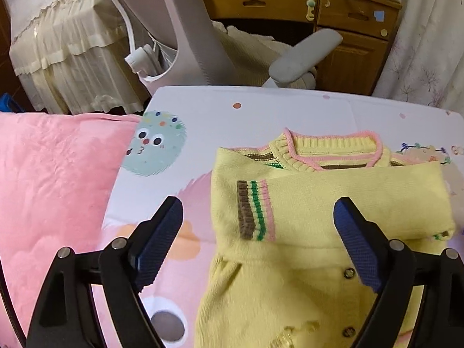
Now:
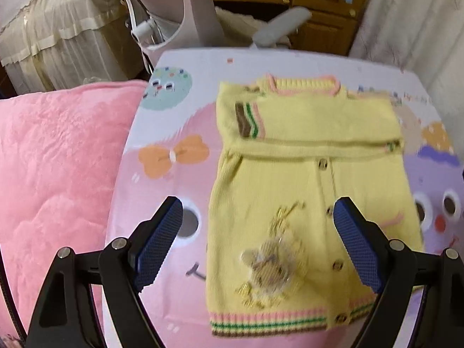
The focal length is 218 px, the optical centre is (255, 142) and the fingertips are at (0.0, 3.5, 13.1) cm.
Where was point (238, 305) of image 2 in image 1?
out of view
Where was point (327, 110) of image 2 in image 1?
[364, 190]
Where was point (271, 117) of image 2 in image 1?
[286, 204]
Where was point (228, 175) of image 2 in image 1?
[220, 287]
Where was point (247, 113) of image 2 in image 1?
[252, 200]
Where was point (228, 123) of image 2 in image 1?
[225, 214]
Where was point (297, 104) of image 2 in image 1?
[323, 182]
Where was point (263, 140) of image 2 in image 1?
[272, 241]
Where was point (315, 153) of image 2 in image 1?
[341, 259]
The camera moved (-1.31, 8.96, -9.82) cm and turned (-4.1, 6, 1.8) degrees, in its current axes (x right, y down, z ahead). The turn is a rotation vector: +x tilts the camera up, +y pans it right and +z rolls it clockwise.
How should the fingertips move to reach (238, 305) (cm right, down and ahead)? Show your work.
In image 1: out of view, so can't triangulate
Estimated depth ≈ 20.1 cm
Right of the camera ≈ -2.0 cm
Down from the camera ≈ 19.2 cm
From the fingertips = (right, down, depth) − fingertips = (-2.0, 19.2, 20.1) − (0.0, 3.5, 13.1) = (-2.0, 15.7, 7.0) cm
Would closing now pinch that exact spot? no
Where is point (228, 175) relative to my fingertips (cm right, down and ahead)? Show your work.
In image 1: (220, 287)
Lens distortion: too large to triangulate
Estimated depth ≈ 28.6 cm
Right of the camera ≈ -3.7 cm
Down from the camera ≈ 4.5 cm
From the fingertips = (right, down, depth) − fingertips = (-3.7, 4.5, 28.6) − (0.0, 3.5, 13.1) = (-3.7, 1.0, 15.5) cm
Would closing now pinch that exact spot? no
